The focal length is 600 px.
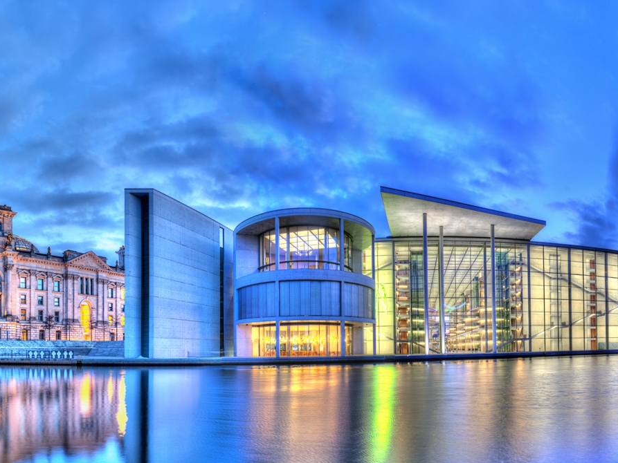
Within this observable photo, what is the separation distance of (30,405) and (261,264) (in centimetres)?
3703

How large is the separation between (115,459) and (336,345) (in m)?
41.5

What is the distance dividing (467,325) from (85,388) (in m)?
47.4

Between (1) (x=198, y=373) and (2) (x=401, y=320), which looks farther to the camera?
(2) (x=401, y=320)

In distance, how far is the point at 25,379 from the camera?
23982 millimetres

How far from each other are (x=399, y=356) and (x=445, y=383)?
2440 cm

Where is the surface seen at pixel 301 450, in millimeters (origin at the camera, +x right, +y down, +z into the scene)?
(-102, 2917, 8060)

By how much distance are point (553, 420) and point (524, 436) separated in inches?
79.8

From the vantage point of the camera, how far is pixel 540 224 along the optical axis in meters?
55.9

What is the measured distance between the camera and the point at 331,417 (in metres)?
11.5

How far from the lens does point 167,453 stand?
7.99 meters

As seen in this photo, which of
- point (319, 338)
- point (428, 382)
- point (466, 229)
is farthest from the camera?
point (466, 229)

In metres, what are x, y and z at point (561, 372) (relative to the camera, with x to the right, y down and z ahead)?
(11.48, 6.41, 27.61)

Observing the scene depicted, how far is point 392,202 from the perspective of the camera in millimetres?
50346

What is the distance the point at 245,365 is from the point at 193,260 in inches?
466

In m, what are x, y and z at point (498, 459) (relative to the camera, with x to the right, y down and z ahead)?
(2.31, 2.79, 7.43)

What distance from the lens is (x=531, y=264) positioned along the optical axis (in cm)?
6368

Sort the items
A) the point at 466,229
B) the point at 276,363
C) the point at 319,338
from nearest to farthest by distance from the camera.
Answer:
the point at 276,363, the point at 319,338, the point at 466,229

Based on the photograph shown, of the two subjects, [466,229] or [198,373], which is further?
[466,229]

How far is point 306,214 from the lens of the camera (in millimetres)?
46019

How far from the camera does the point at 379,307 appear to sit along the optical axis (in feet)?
196

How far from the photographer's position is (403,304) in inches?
2372

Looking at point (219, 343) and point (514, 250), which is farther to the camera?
point (514, 250)
